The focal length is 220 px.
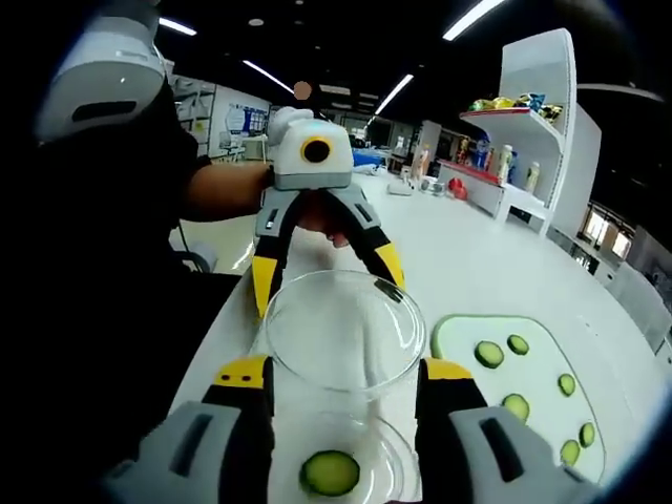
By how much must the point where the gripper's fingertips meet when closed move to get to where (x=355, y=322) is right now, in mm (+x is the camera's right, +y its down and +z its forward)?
(-6, -2, 36)

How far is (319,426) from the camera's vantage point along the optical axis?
0.359ft

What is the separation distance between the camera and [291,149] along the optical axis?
18.1cm

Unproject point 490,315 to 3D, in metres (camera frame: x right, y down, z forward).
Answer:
(0.177, 0.077, 0.226)

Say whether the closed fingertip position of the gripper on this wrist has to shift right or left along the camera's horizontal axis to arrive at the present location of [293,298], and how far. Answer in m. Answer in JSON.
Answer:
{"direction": "left", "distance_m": 0.052}

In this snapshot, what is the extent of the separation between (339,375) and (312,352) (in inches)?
0.97

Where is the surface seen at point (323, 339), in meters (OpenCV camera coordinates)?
(-0.017, 0.062, 0.150)

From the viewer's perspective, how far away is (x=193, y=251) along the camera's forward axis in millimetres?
390

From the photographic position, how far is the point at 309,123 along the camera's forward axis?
0.18 meters

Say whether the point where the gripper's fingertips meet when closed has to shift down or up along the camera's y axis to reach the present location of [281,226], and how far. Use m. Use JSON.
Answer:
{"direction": "up", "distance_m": 0.079}

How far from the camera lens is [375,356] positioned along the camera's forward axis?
14.3cm

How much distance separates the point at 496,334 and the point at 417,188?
0.87 m

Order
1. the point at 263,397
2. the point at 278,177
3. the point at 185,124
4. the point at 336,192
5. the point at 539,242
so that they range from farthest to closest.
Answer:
the point at 185,124
the point at 539,242
the point at 336,192
the point at 278,177
the point at 263,397

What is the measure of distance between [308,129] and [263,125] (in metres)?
7.52

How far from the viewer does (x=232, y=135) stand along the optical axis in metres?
5.20

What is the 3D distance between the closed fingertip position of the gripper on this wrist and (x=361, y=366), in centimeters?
2.6

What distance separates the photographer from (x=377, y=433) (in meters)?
0.11

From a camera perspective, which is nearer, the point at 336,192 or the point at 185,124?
the point at 336,192

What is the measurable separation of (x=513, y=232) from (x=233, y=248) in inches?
74.50

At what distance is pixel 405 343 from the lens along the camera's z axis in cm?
14.1

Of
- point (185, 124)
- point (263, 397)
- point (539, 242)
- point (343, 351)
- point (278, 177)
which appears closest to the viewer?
point (263, 397)

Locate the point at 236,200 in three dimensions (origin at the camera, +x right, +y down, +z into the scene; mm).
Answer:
(-171, -82, 304)

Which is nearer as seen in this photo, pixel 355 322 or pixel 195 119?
pixel 355 322

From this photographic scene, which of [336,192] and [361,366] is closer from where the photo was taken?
[361,366]

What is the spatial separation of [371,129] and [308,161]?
6662mm

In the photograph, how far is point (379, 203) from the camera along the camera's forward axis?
0.59 metres

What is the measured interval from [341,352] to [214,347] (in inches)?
4.08
